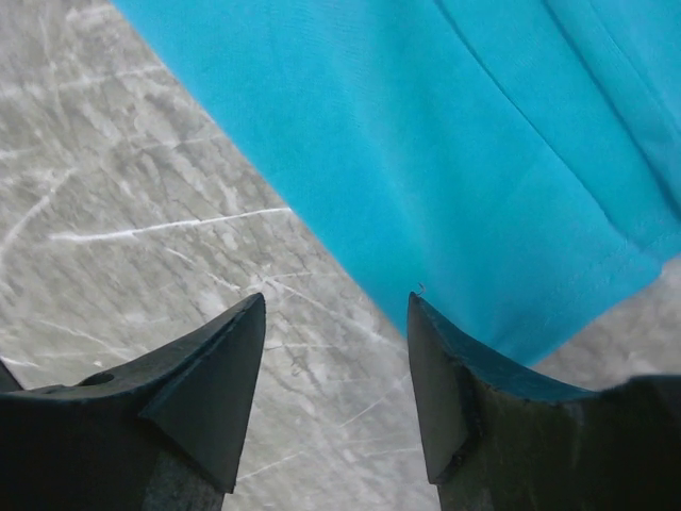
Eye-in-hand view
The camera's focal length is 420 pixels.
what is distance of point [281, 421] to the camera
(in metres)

0.248

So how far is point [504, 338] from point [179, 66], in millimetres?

200

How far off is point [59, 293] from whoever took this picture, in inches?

10.0

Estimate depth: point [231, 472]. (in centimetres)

11.1

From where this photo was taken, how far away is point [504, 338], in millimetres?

201

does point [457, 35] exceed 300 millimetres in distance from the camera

nope

